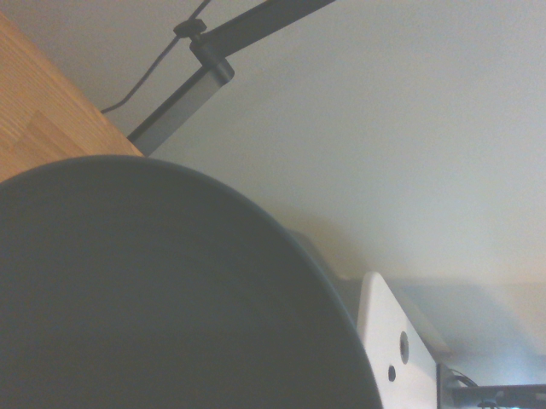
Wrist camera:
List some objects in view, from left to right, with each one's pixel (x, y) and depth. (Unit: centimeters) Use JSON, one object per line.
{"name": "black metal arm", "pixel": [206, 82], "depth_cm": 54.8}
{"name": "black metal bracket", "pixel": [212, 48], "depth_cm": 52.7}
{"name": "black metal arm", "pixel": [270, 16], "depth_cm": 49.9}
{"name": "white panel", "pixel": [381, 321], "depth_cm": 96.0}

